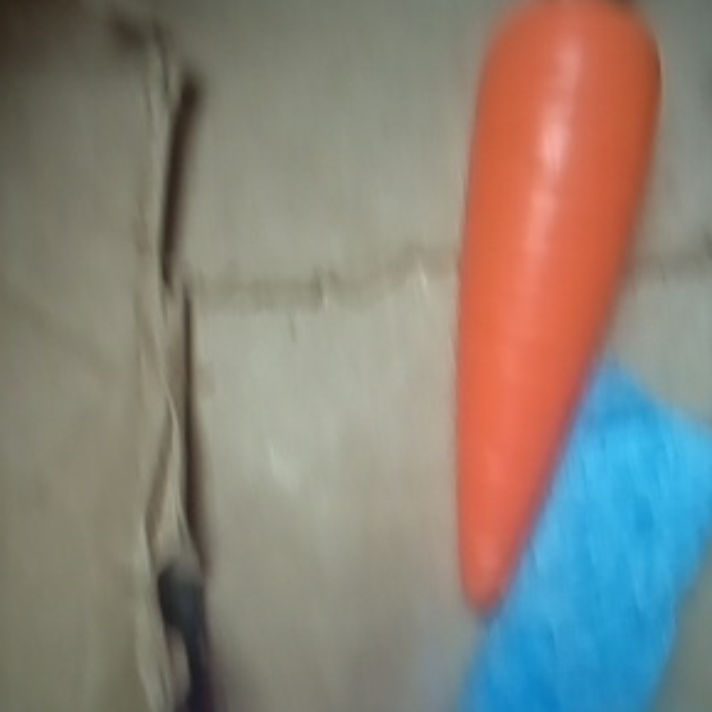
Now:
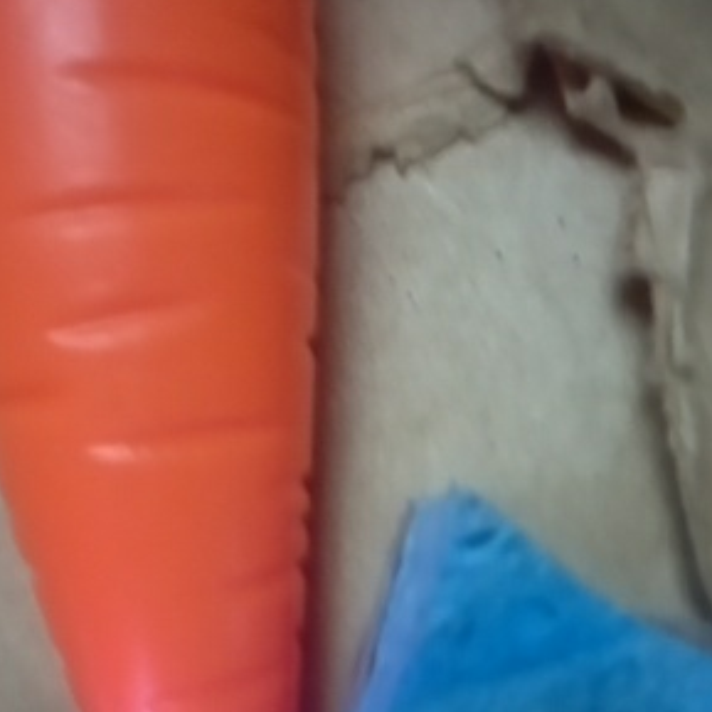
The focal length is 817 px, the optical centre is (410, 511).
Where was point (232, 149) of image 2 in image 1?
[606, 280]
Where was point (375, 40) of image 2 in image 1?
[667, 214]
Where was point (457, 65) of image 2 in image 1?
[704, 235]
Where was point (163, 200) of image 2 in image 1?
[577, 298]
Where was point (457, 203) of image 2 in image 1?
[684, 303]
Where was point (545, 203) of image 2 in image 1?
out of view
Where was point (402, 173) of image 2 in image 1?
[663, 283]
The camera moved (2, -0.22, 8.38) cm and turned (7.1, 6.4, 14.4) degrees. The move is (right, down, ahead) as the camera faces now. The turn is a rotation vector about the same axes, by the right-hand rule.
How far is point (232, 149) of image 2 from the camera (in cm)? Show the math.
In image 1: (606, 280)
Lens distortion: small
Without the rotation = (606, 280) rotated by (-7.1, -6.4, -14.4) degrees = (460, 360)
Shift in x = 460 - 232 = 228 px
Pixels from centre = 460 - 410 = 50 px
Depth = (focal length * move right - pixels from centre * move ahead) / shift = (817 * 2 - 50 * 8.38) / 228 = (1634 - 419) / 228 = 1215 / 228 = 5.3 cm
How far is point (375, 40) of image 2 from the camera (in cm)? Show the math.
In image 1: (667, 214)
Lens distortion: too large to triangulate
Depth ~ 6.8 cm
